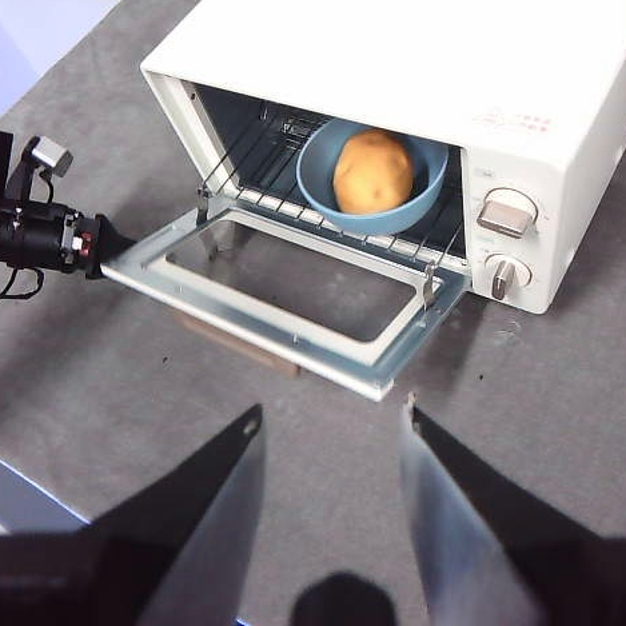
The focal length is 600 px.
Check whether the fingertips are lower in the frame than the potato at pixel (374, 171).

yes

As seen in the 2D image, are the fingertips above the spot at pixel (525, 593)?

yes

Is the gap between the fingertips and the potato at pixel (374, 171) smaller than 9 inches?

no

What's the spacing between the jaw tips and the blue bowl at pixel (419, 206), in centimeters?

34.3 centimeters

